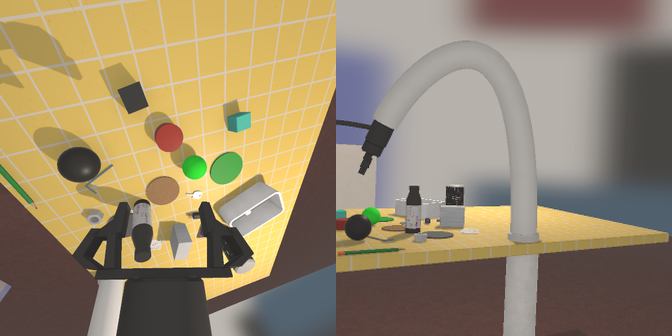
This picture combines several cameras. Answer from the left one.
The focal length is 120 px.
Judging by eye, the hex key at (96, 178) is 0.278 meters from the camera.
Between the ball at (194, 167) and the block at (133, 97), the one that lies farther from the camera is the ball.
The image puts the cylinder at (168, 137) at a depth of 0.247 meters.
